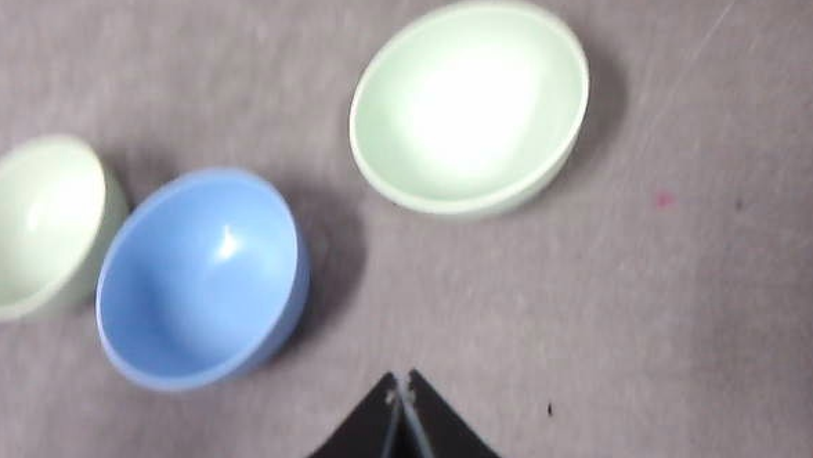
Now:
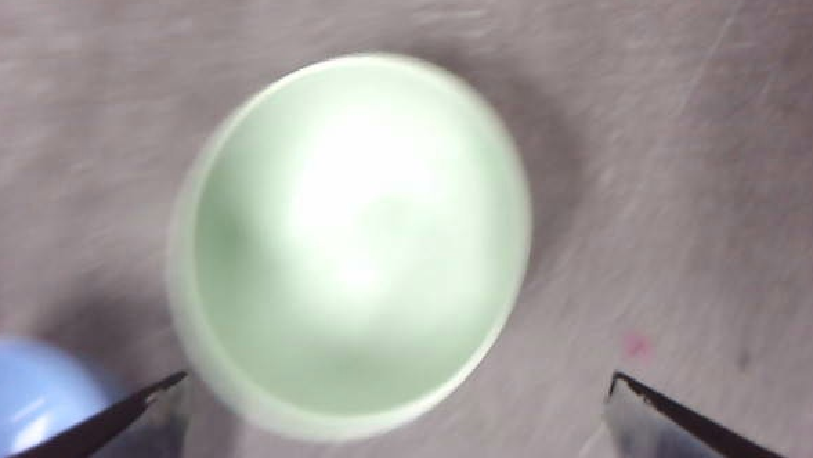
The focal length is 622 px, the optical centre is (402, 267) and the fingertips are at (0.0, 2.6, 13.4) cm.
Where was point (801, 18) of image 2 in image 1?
[777, 6]
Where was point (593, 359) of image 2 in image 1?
[632, 208]
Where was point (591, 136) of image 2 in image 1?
[633, 73]
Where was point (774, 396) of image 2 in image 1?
[760, 226]
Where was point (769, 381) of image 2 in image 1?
[757, 216]
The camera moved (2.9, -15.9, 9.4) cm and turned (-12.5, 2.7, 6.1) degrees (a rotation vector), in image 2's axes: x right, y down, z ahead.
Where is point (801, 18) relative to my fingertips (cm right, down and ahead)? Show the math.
In image 1: (777, 6)
Lens distortion: small
Without the rotation = (777, 6) rotated by (12.5, -2.7, -6.1) degrees = (745, -206)
Parallax in y = -206 - 18 = -224 px
Pixels from centre = -206 - 267 = -473 px
Depth = (focal length * move down - pixels from centre * move ahead) / parallax = (622 * (-15.9) - (-473) * 9.4) / (-224) = (-9889.8 - (-4446.2)) / (-224) = -5443.6 / (-224) = 24.3 cm
Right of the camera = (x - centre x) * depth / focal length = (801 - 402) * 24.3 / 622 = 15.6 cm
Down from the camera = (y - centre y) * depth / focal length = (18 - 267) * 24.3 / 622 = -9.7 cm
From the fingertips = (right, down, depth) - fingertips = (15.6, -9.7, 24.3) - (0.0, 2.6, 13.4) = (15.6, -12.3, 10.9) cm
Between the fingers? no
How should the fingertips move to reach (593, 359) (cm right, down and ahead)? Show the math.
In image 1: (632, 208)
Lens distortion: small
Without the rotation = (632, 208) rotated by (12.5, -2.7, -6.1) degrees = (595, 44)
Parallax in y = 44 - 359 = -315 px
Pixels from centre = 44 - 267 = -223 px
Depth = (focal length * move down - pixels from centre * move ahead) / parallax = (622 * (-15.9) - (-223) * 9.4) / (-315) = (-9889.8 - (-2096.2)) / (-315) = -7793.6 / (-315) = 24.7 cm
Right of the camera = (x - centre x) * depth / focal length = (593 - 402) * 24.7 / 622 = 7.6 cm
Down from the camera = (y - centre y) * depth / focal length = (359 - 267) * 24.7 / 622 = 3.7 cm
From the fingertips = (right, down, depth) - fingertips = (7.6, 3.7, 24.7) - (0.0, 2.6, 13.4) = (7.6, 1.1, 11.3) cm
Between the fingers? no
